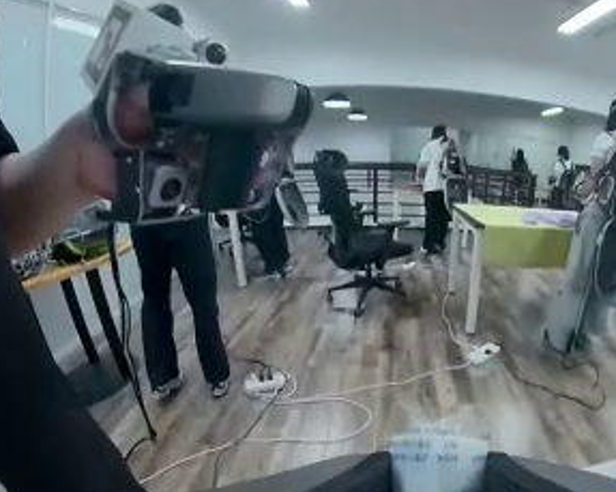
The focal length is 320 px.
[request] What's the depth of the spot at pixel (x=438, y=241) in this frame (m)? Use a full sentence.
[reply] The camera is separated from the spot at pixel (x=438, y=241) by 3.665 meters.
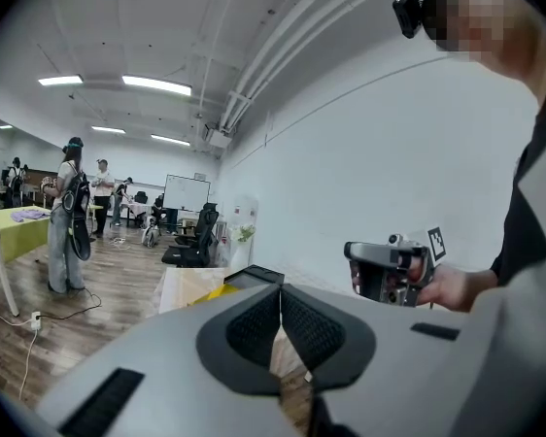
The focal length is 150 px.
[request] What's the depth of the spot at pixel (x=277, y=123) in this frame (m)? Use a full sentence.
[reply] The camera is separated from the spot at pixel (x=277, y=123) by 1.779 meters.
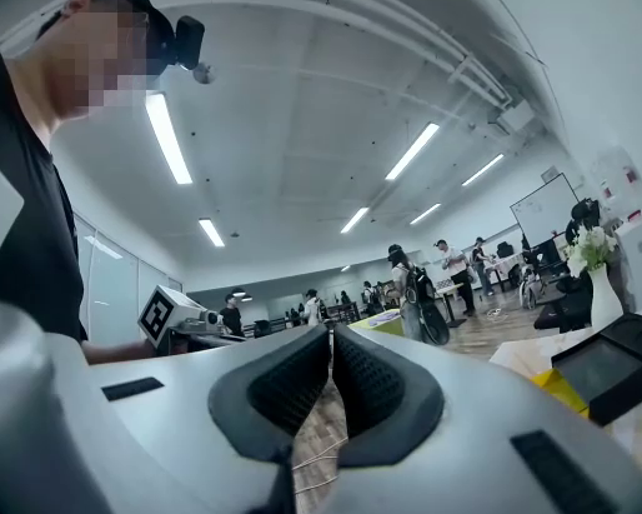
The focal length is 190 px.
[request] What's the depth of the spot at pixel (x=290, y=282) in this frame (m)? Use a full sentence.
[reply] The camera is separated from the spot at pixel (x=290, y=282) by 5.858 meters.
